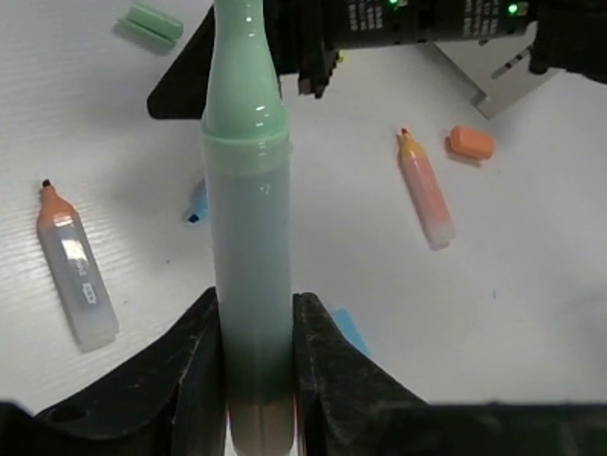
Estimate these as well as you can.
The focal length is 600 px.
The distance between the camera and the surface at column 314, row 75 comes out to 31.1 centimeters.
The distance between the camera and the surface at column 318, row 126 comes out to 47.6 centimeters.
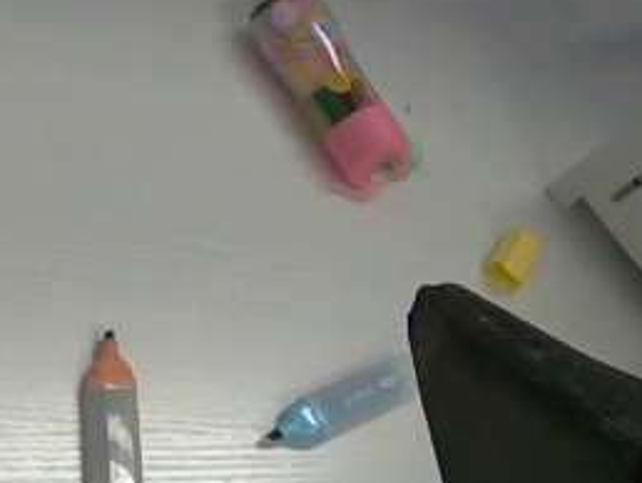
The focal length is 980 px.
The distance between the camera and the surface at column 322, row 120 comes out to 57.8 centimeters.
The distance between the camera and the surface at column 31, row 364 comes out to 43.1 centimeters.
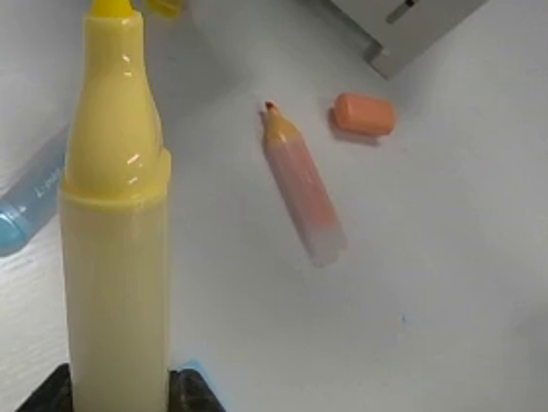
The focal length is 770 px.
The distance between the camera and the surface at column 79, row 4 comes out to 45.1 centimeters.
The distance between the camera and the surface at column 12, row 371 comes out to 34.3 centimeters.
